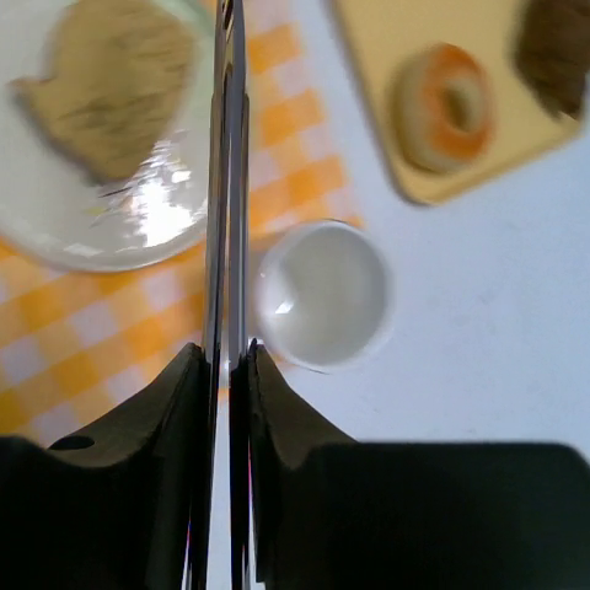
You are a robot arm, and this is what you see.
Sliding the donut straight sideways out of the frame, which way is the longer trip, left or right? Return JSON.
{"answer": "left"}
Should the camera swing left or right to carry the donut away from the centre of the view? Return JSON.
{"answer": "left"}
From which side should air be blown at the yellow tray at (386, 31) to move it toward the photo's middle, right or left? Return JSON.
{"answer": "right"}
